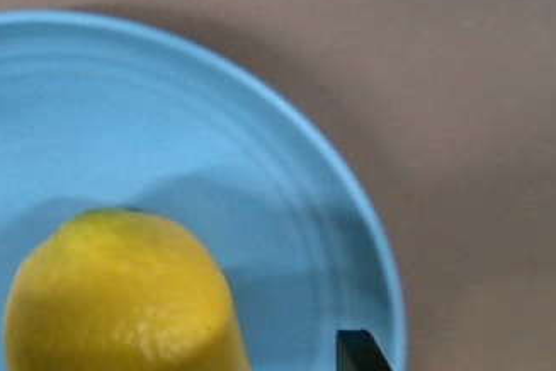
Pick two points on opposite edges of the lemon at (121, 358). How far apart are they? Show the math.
Physical span ≈ 5.7 cm
Edge pixels: (5, 358), (247, 358)
Apparent span = 247 − 5 = 242 px
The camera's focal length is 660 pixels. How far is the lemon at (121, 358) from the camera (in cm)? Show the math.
Distance = focal length × physical span / apparent span = 660 × 5.7 / 242 = 15.5 cm
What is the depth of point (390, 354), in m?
0.178
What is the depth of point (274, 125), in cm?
17.4
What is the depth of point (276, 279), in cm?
19.1
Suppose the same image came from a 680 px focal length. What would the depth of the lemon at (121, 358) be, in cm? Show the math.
Distance = focal length × physical span / apparent span = 680 × 5.7 / 242 = 16.0 cm
